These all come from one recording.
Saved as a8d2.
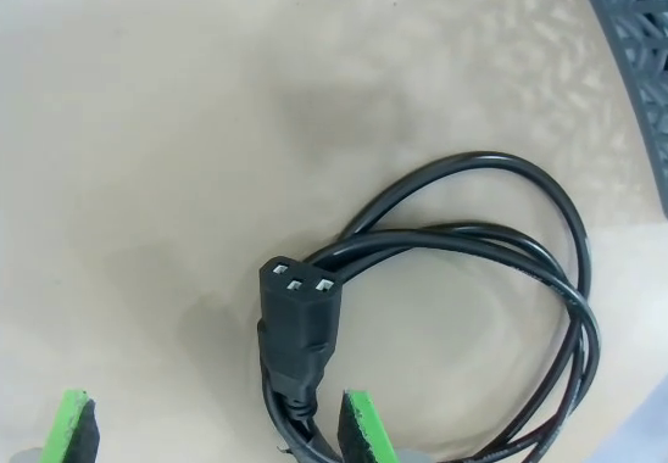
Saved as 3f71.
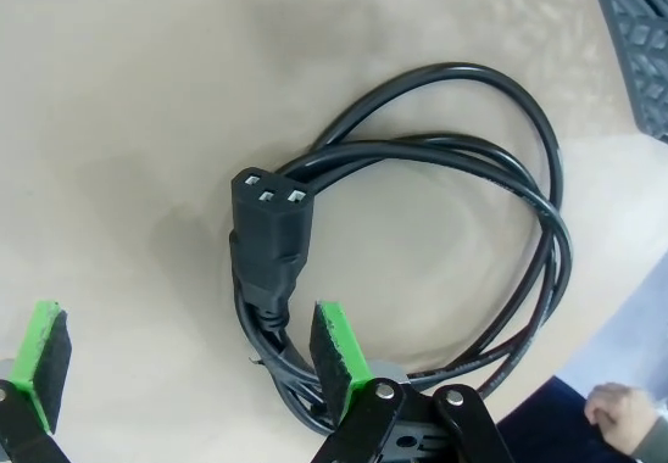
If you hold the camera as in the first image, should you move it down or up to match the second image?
down
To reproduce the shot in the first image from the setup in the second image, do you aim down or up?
up
